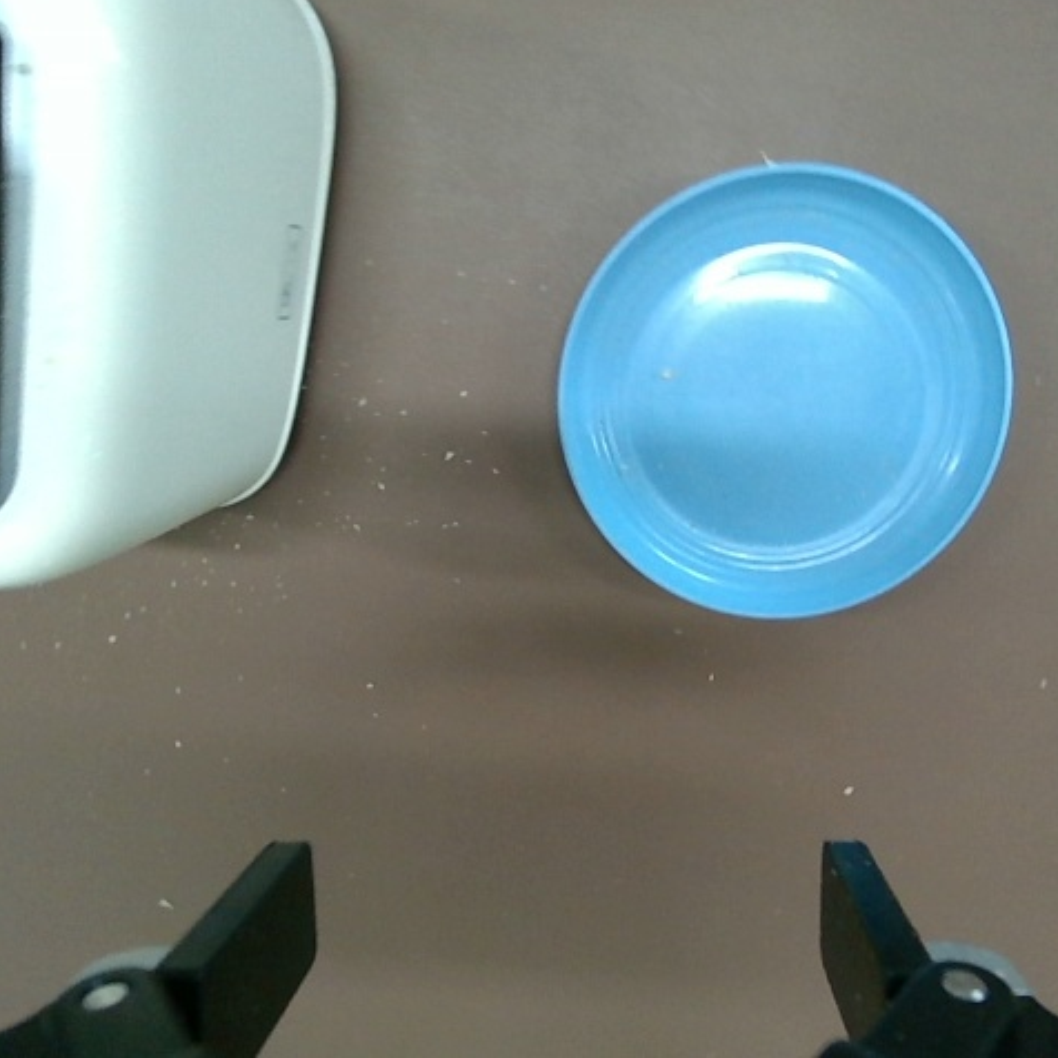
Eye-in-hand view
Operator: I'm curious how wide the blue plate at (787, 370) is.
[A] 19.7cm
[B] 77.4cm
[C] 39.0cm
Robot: A
